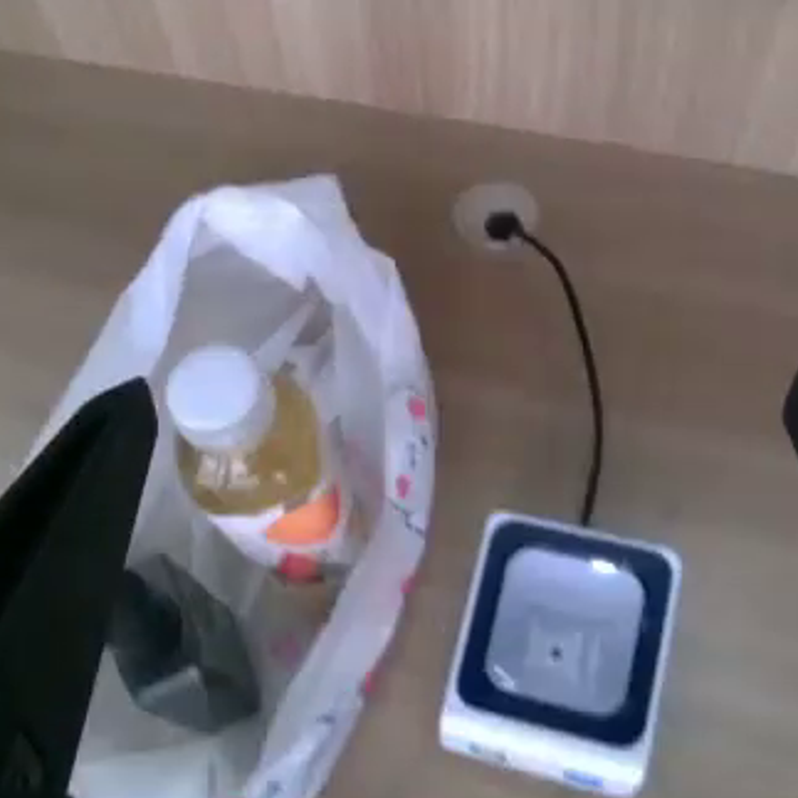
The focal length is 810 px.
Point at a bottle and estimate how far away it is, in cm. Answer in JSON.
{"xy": [253, 455], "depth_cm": 30.9}
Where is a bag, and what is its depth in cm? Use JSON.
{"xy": [265, 280], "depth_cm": 47.3}
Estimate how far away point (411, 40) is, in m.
0.552
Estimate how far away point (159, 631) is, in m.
0.341
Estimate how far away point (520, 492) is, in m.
0.454
